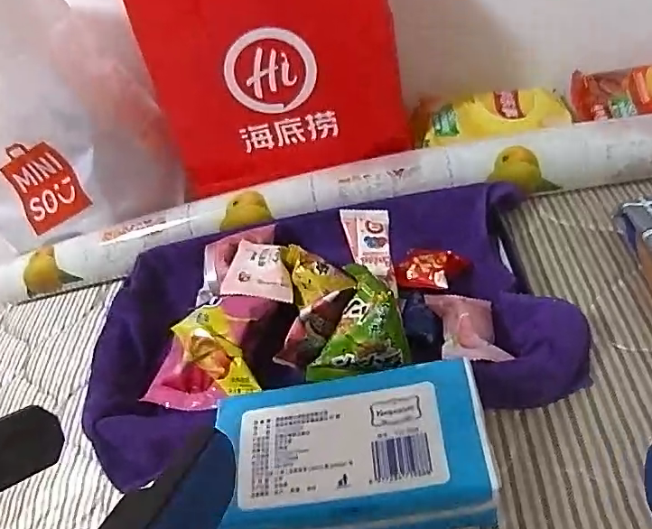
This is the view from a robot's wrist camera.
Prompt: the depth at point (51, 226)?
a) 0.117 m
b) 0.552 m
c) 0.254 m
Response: b

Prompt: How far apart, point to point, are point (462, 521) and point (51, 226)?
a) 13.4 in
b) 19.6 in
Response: b

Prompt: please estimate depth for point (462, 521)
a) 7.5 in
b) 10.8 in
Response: b

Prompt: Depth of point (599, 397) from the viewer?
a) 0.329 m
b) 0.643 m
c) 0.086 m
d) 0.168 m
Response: a

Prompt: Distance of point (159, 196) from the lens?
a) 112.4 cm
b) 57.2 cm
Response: b

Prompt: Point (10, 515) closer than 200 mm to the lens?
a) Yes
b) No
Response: b

